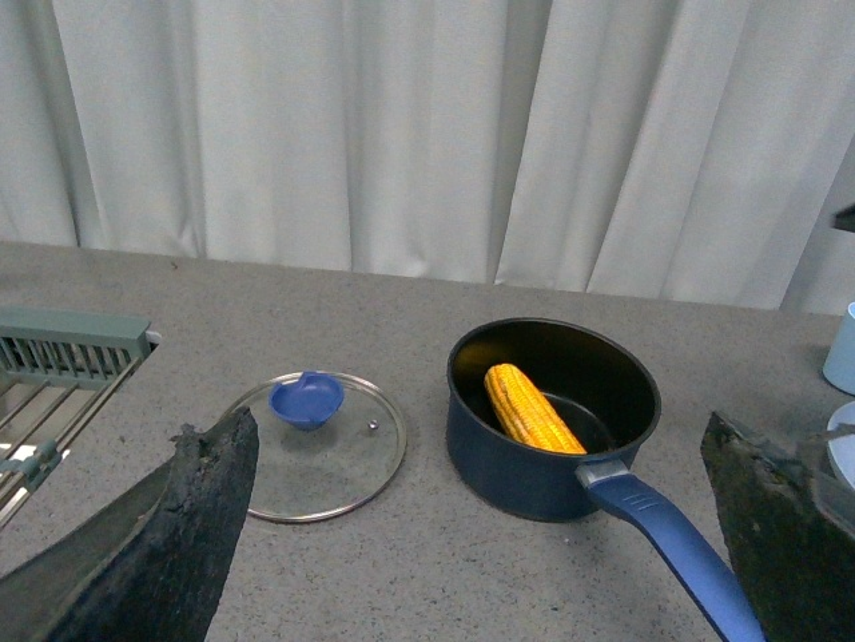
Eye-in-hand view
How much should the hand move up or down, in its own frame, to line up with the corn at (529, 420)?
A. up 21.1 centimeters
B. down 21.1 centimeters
B
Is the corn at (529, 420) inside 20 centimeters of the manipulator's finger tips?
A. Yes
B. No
B
